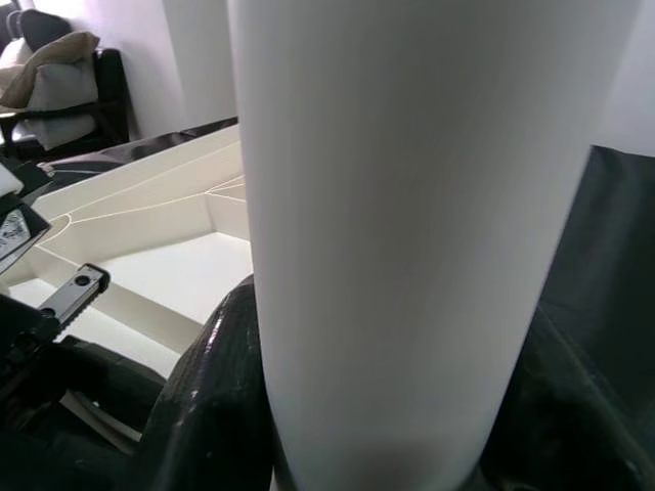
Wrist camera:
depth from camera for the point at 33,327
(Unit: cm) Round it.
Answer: approximately 16 cm
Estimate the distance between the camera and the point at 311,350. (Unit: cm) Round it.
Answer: approximately 5 cm
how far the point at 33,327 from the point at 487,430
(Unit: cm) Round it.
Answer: approximately 17 cm
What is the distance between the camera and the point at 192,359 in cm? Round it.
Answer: approximately 6 cm
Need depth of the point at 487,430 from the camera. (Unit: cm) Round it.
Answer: approximately 6 cm
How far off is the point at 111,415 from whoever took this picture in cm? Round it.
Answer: approximately 17 cm
